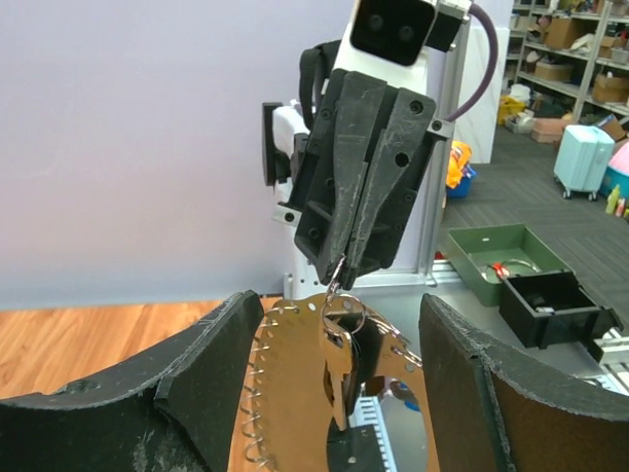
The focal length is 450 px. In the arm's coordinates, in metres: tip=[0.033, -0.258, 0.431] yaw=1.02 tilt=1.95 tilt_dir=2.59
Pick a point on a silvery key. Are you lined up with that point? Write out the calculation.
Silvery key: pixel (339, 361)
Where the gripper would land if lowered straight down: below the image
Error right in the image ≈ 0.002 m
Error up in the image ≈ 0.013 m
Image right, in the arm's axes = (cos(yaw), sin(yaw)) = (cos(1.02), sin(1.02)) = (0.523, 0.852)
Image up, in the arm's axes = (-sin(yaw), cos(yaw)) = (-0.852, 0.523)
Move = error right × image right + error up × image up = 0.002 × (0.523, 0.852) + 0.013 × (-0.852, 0.523) = (-0.010, 0.009) m
Goal = tip + move = (0.033, -0.258) + (-0.010, 0.009) = (0.023, -0.249) m
Length of the move = √((-0.010)² + 0.009²) = 0.013 m
Lined up (within 0.02 m)? 0.013 < 0.02, so yes
